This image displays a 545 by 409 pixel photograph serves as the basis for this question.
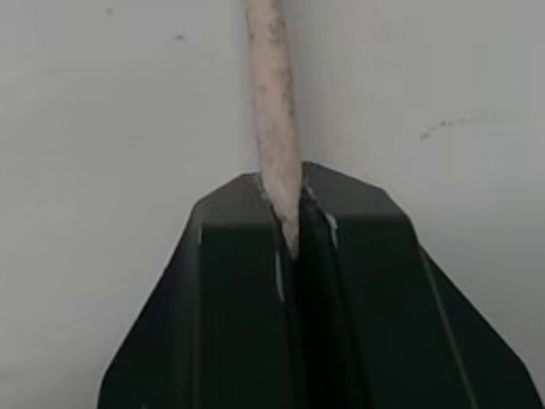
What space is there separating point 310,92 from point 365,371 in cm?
4.7

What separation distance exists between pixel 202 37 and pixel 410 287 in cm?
4.7

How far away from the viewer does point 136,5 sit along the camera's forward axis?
0.341 feet

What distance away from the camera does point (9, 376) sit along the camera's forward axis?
0.306 ft

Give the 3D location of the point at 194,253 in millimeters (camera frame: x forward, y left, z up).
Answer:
(74, 7, -4)

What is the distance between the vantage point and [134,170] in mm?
100

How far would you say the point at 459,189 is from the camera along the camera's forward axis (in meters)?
0.105

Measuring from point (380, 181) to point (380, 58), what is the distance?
1.6 cm

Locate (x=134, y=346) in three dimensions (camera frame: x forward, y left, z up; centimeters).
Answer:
(7.1, 1.2, -1.2)

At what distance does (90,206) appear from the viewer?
0.099 m

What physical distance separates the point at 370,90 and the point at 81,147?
0.037 metres

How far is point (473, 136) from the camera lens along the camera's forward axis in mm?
107

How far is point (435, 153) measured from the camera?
10.5 cm

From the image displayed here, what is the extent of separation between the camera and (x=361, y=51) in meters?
0.106

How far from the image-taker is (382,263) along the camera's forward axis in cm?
7.3

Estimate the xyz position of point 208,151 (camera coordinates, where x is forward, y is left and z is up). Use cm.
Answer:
(10.1, 0.8, 0.7)

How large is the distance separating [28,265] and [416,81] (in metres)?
0.053

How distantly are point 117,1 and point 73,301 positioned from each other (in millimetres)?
38
